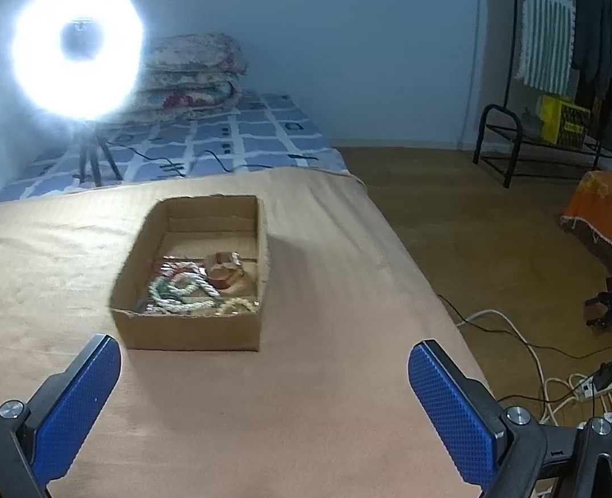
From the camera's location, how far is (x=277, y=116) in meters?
1.273

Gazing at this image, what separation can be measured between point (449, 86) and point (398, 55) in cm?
40.0

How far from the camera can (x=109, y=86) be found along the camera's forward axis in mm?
613

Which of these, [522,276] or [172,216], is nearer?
[172,216]

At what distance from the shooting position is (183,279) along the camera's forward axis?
0.456m

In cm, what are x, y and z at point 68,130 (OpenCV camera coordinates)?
(-94.4, -48.0, 110.9)

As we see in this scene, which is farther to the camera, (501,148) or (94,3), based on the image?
(501,148)

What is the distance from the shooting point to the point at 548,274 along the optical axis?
1048 millimetres

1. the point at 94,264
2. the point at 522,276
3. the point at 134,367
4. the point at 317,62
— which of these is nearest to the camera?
the point at 134,367

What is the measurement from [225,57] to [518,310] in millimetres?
1270

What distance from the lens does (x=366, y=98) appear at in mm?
1801

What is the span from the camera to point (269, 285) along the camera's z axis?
0.468m

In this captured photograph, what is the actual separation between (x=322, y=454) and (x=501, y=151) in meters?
2.362

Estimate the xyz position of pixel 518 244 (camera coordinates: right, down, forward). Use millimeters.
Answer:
(856, -11, 1210)

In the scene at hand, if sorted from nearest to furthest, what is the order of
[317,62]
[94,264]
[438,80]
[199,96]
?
[94,264] < [199,96] < [317,62] < [438,80]

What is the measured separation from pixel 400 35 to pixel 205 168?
149.1 centimetres

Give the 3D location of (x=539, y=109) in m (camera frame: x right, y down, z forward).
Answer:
(1.543, -0.858, 1.754)

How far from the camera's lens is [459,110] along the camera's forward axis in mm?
1942

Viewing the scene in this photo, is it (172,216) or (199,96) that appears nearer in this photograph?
(172,216)

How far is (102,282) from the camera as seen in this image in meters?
0.445

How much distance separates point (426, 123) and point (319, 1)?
0.958m

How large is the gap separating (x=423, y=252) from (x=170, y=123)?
1.020 meters

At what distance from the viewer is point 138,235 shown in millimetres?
436
